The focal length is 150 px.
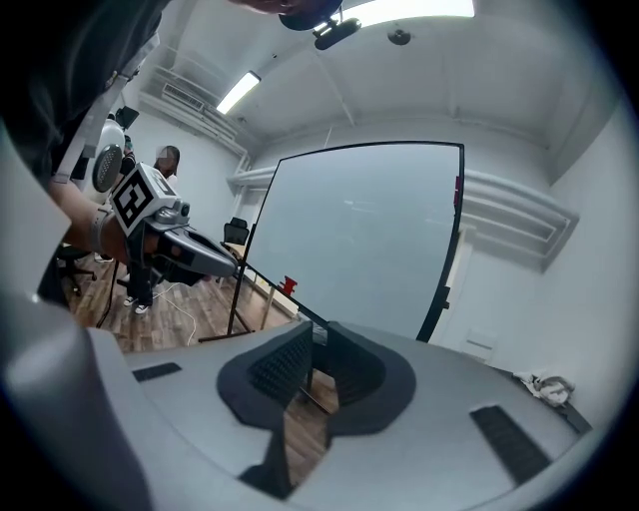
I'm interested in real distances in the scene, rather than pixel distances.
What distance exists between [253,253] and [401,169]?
1.104m

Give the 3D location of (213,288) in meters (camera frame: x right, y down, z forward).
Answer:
(-1.669, 0.599, 2.077)

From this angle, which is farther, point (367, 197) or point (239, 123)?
point (239, 123)

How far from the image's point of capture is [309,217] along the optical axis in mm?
836

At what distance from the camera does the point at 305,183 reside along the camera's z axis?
0.909m

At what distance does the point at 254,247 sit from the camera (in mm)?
1128

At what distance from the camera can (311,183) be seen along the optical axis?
34.51 inches

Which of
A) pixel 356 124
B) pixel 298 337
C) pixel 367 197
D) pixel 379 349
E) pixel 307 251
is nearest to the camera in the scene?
pixel 379 349

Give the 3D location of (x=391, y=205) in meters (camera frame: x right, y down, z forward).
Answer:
(0.303, -0.191, 0.574)

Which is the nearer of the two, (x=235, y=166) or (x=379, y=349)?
(x=379, y=349)

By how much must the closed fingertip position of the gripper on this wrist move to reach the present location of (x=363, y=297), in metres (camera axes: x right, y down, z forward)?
(0.190, 0.135, 0.473)

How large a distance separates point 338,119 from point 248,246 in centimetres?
261.1

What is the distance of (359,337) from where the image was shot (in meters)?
0.085

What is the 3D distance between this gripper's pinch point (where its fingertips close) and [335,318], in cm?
58.9

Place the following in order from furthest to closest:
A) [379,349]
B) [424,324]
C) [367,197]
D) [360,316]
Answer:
[367,197], [360,316], [424,324], [379,349]

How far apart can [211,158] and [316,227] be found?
12.582ft

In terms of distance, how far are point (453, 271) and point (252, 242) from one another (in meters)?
1.947

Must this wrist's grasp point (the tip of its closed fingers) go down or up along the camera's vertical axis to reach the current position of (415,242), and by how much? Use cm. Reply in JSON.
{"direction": "up", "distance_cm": 8.7}

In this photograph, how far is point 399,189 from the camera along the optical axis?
56.0cm

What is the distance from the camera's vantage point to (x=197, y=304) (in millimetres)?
1533

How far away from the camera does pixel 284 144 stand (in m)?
2.937

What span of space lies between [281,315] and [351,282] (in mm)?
1885

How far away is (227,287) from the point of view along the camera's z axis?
7.533ft

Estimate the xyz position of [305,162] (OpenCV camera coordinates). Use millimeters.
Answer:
(-93, -614, 951)

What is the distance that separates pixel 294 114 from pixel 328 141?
0.894m

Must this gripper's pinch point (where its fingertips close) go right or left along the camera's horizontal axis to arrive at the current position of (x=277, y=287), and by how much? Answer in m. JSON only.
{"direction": "left", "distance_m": 0.246}
